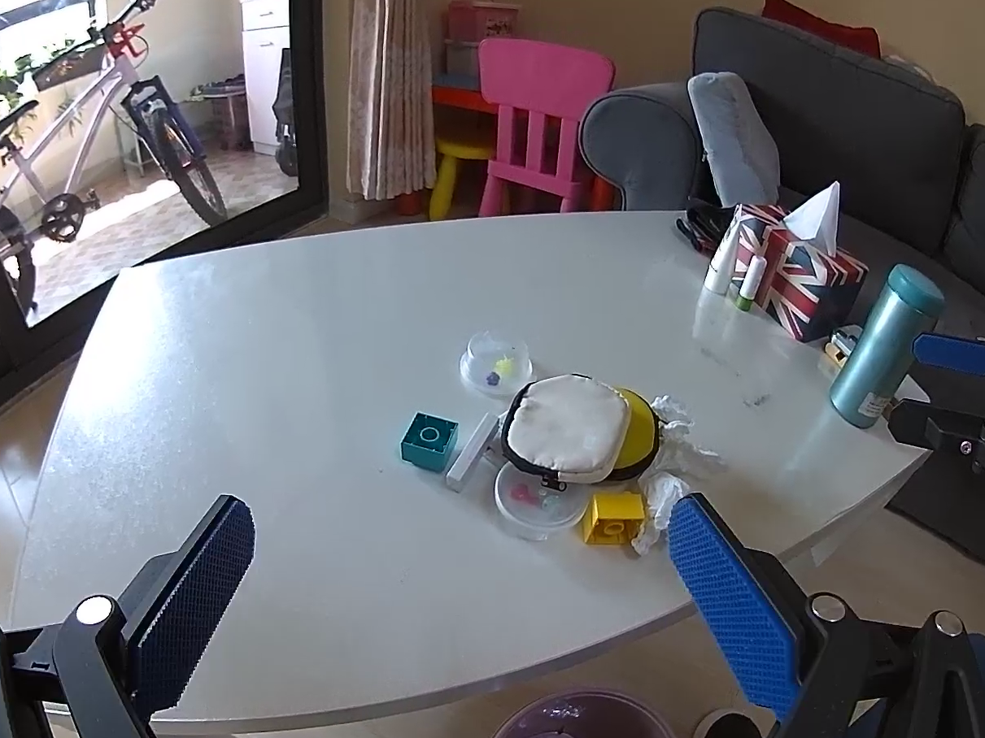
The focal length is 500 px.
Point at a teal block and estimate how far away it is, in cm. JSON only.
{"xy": [429, 440], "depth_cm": 34.9}
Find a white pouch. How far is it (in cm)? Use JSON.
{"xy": [567, 427], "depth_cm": 32.3}
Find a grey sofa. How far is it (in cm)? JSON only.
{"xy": [863, 139], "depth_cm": 84.2}
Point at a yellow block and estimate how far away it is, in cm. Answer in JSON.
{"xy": [613, 518], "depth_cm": 29.1}
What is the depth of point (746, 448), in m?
0.370
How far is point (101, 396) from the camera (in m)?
0.377
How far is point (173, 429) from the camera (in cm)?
35.8
